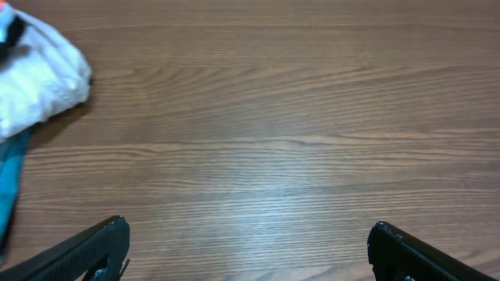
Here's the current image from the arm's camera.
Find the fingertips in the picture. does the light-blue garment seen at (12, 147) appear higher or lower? higher
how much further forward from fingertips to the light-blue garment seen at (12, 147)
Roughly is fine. ~0.19m
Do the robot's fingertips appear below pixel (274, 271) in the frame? no
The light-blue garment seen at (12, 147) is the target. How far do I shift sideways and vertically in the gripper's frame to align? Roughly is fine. 0.28m left; 0.06m down
